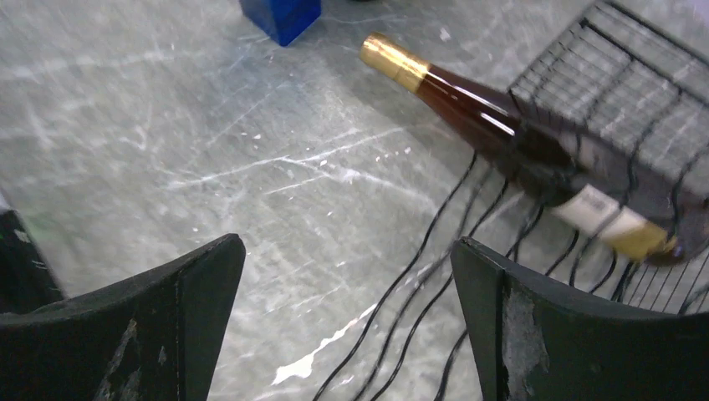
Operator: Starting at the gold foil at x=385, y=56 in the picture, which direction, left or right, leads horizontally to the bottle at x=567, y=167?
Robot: right
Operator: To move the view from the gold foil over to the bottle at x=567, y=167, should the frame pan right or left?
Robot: right
